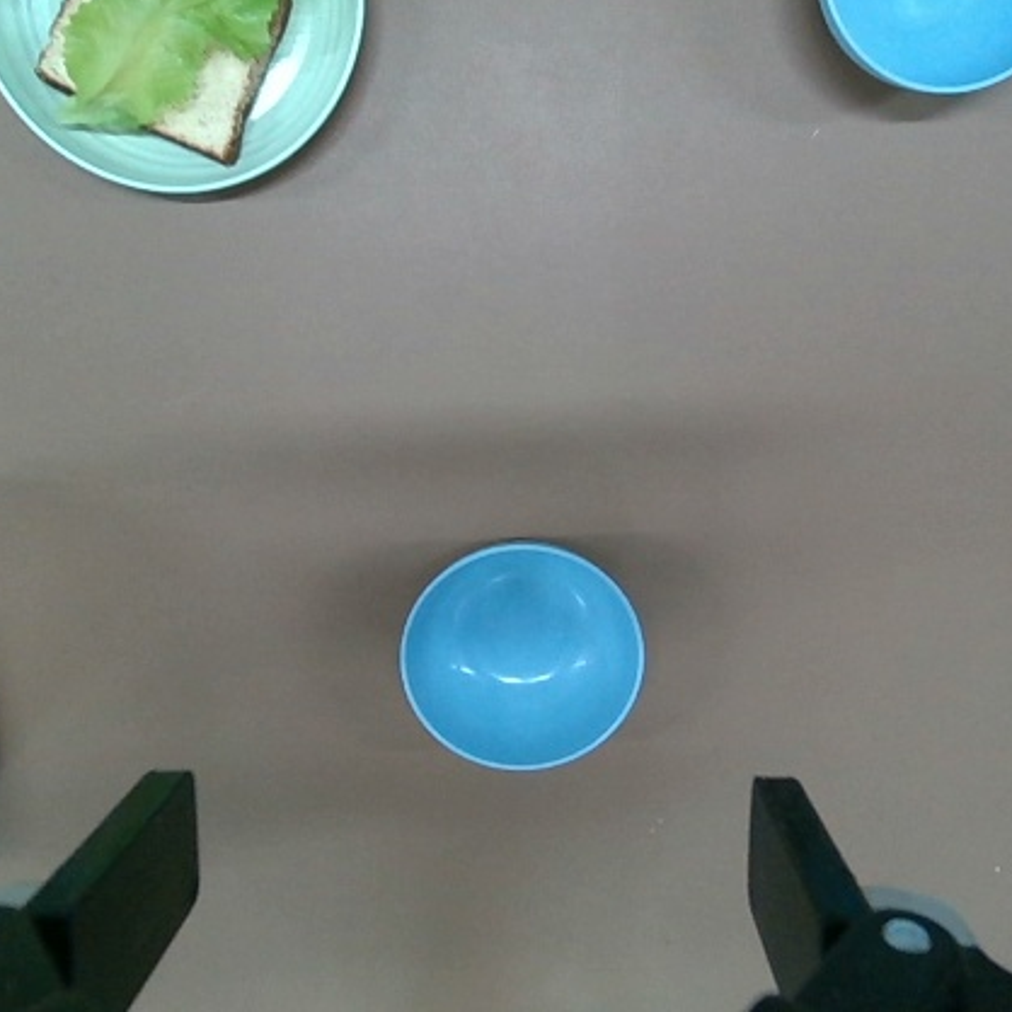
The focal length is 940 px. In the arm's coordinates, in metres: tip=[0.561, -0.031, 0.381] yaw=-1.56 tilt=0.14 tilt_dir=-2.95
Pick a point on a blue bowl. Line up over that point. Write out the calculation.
Blue bowl: at (519, 657)
Spot straight below the gripper: (501, 397)
Error right in the picture ~ 0.005 m
Error up in the picture ~ -0.156 m
Picture right, in the arm's axes = (cos(yaw), sin(yaw)) = (cos(-1.56), sin(-1.56)) = (0.011, -1.000)
Picture up, in the arm's axes = (-sin(yaw), cos(yaw)) = (1.000, 0.011)
Move = error right * picture right + error up * picture up = 0.005 * (0.011, -1.000) + (-0.156) * (1.000, 0.011) = (-0.156, -0.007) m
New position = tip + move = (0.561, -0.031) + (-0.156, -0.007) = (0.405, -0.038) m
Distance to move = sqrt((-0.156)**2 + (-0.007)**2) = 0.156 m
Lined up already (within 0.02 m)? 0.156 >= 0.02, so no
